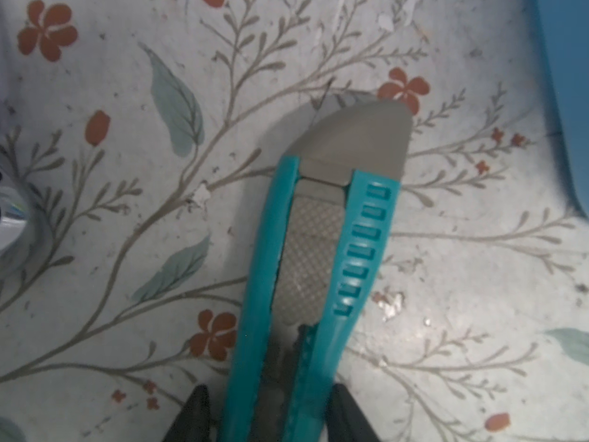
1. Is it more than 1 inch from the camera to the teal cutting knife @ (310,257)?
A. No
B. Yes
B.
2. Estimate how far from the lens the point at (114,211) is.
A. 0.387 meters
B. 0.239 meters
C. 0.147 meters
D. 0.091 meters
D.
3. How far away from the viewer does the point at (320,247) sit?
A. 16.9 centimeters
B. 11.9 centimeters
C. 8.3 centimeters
C.
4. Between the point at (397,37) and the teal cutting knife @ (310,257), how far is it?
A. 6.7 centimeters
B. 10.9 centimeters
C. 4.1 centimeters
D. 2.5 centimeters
A.
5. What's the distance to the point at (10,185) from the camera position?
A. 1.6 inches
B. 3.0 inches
B.
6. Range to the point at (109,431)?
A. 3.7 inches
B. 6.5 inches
A.
